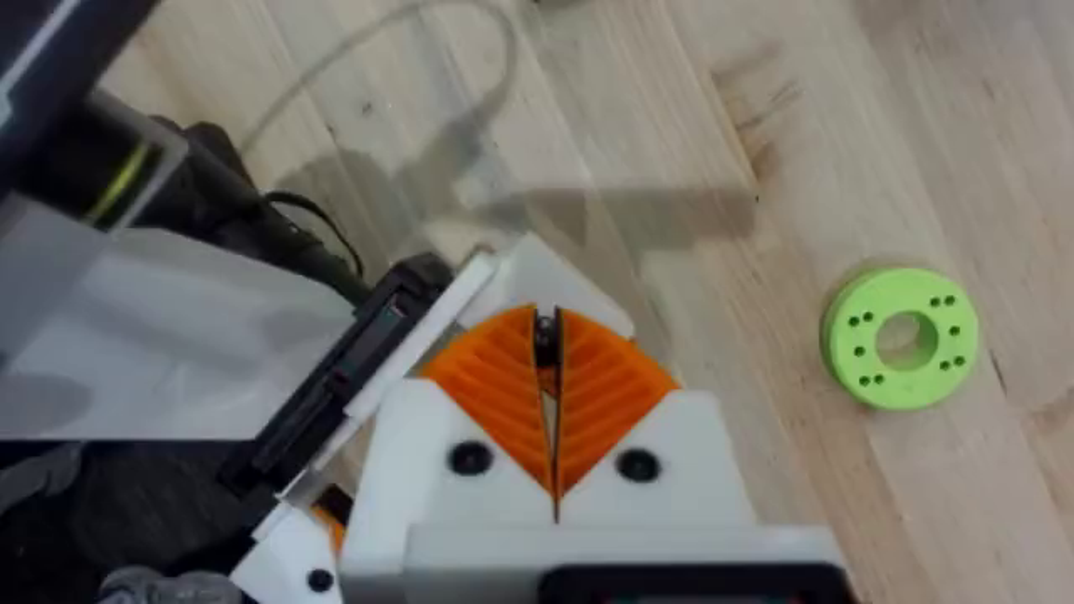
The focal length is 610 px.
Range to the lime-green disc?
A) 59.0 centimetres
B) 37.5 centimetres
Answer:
B
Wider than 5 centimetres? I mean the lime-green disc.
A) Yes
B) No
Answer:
A
